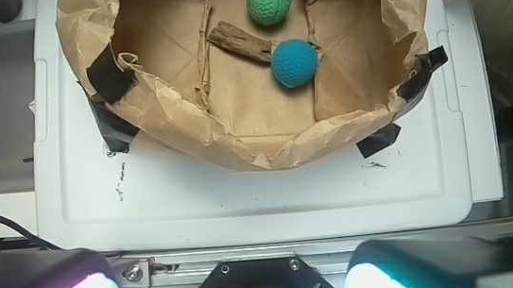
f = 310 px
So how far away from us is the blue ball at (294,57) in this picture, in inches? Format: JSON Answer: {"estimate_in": 10.3}
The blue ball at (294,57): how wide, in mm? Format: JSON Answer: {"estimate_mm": 39}
